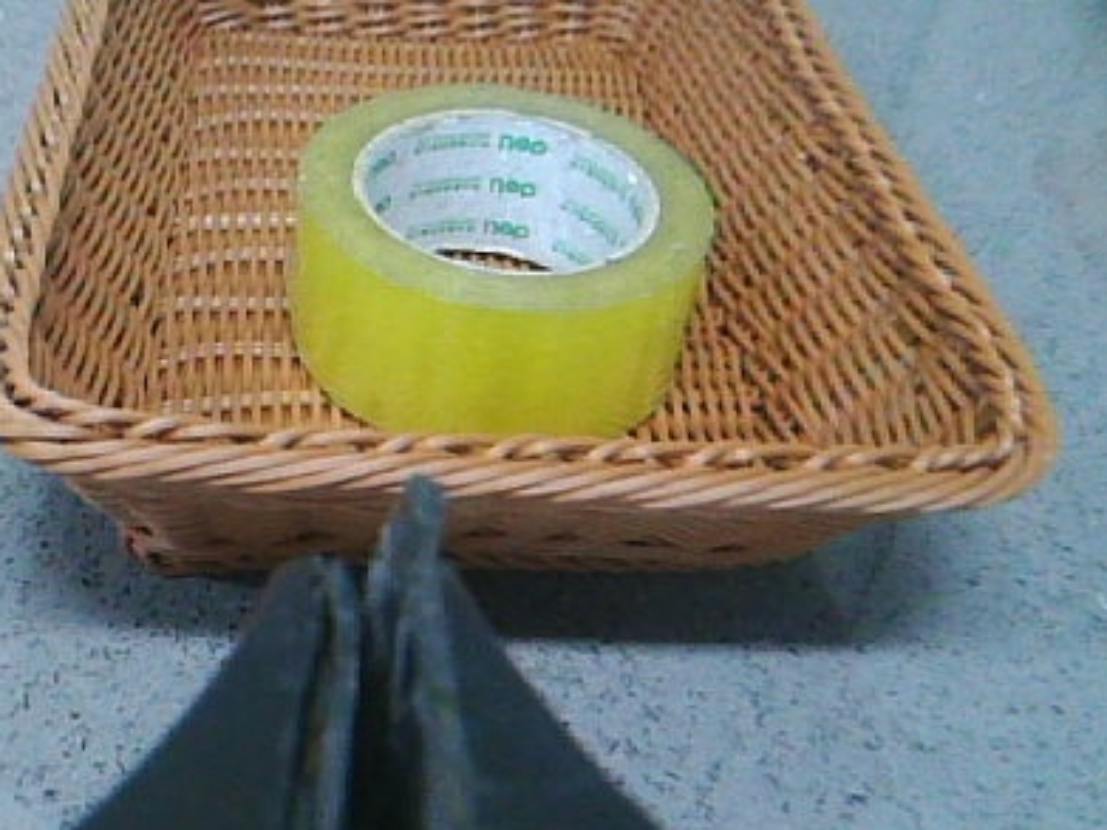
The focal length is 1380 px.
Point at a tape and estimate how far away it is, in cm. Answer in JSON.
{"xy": [499, 242], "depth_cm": 41.9}
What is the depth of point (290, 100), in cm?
50.8
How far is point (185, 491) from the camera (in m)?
0.281
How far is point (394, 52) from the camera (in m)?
0.542
